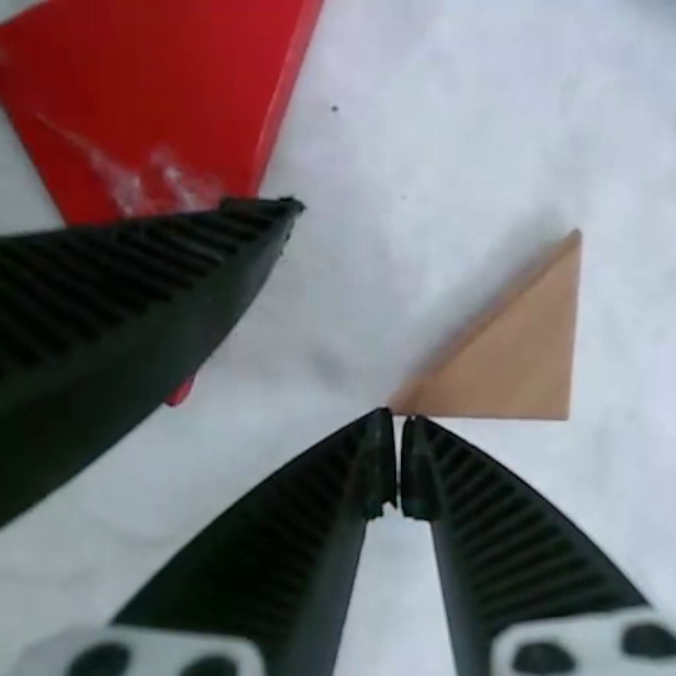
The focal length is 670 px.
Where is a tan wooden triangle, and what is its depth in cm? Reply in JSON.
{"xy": [514, 357], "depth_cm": 13.5}
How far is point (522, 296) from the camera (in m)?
0.132
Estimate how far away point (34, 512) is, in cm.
16.0
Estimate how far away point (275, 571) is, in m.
0.092
